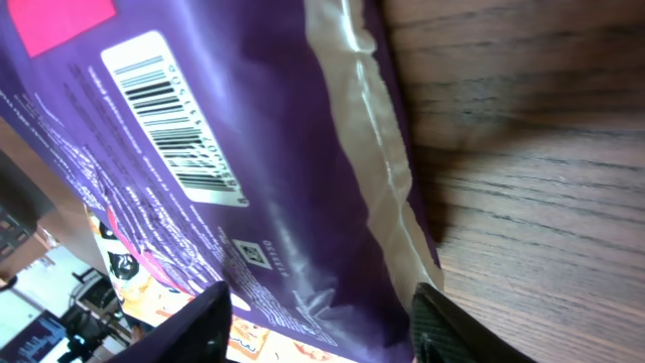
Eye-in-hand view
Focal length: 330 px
Which direction, right or left, would you tug the barcode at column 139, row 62 to get it farther from the middle of the image? left
Could the gripper sweep through the whole left half of the photo and hit the barcode? yes
Which way should the camera pan to bring the package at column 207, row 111 to the centre of the view, right or left? left
